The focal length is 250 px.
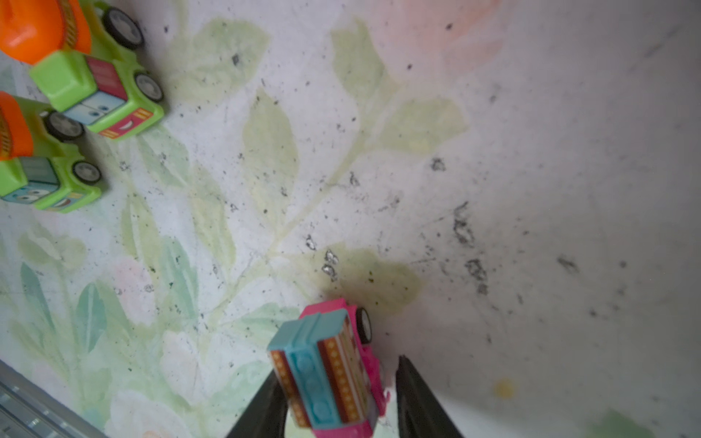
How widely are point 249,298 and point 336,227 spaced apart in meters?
0.056

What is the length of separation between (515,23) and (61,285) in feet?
0.866

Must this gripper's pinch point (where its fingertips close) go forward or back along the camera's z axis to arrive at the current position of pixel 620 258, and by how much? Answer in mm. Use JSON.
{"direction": "back", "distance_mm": 19}

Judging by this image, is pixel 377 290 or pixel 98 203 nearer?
pixel 377 290

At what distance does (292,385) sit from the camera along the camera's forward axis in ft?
0.262

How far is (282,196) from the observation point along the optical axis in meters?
0.102

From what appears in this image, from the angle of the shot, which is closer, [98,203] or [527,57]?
[527,57]

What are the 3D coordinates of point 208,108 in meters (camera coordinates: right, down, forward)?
(-0.057, -0.049, 0.104)

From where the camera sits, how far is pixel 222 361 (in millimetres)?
132

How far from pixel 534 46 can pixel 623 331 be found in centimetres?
8.8

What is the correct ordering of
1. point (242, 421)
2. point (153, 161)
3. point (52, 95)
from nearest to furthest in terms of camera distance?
1. point (242, 421)
2. point (52, 95)
3. point (153, 161)

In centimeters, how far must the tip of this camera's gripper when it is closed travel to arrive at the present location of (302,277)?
3.8

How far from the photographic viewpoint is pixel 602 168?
72 millimetres

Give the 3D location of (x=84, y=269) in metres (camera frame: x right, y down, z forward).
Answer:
(-0.158, 0.021, 0.149)

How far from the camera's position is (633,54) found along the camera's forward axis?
6.6 centimetres

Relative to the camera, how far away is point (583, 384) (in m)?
0.085

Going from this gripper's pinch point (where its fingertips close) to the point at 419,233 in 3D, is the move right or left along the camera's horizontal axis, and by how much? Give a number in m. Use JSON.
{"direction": "right", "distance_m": 0.029}

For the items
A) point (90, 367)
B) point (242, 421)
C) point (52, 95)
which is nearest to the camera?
point (242, 421)

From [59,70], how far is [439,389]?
17.5 cm

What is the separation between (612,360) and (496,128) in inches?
3.21

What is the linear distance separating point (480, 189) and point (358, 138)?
1.77 inches

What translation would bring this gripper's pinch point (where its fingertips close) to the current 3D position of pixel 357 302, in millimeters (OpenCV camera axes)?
(7, -23, 8)

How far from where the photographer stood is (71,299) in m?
0.159

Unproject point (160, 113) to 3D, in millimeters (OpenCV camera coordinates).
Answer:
(-78, -47, 105)

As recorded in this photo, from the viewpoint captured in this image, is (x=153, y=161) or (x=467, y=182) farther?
(x=153, y=161)

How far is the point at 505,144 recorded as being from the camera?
77 millimetres

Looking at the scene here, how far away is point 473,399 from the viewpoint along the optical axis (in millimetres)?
97
